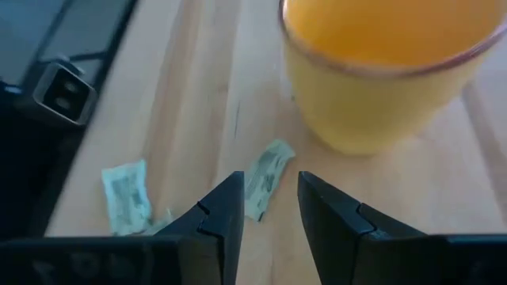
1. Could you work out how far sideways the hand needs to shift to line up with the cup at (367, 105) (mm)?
Right 37 mm.
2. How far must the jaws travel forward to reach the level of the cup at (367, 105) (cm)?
0.7 cm.
